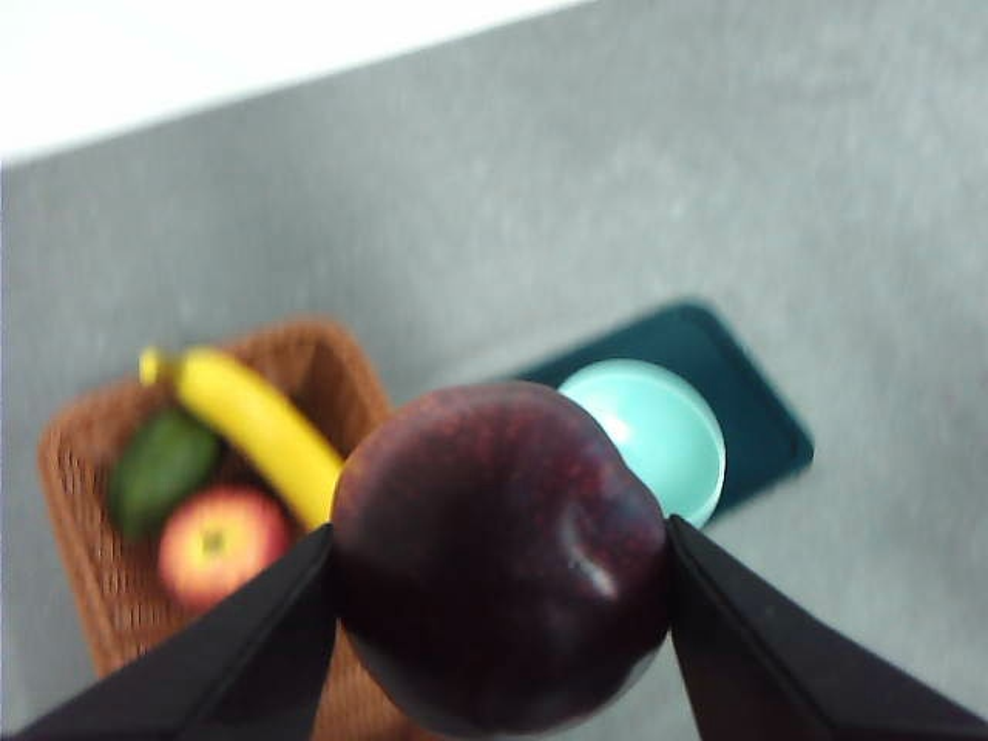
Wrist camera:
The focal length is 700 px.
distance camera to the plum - 94 millimetres.
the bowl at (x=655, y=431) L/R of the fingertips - Right.
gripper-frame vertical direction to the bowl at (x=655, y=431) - Down.
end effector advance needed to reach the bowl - 345 millimetres.
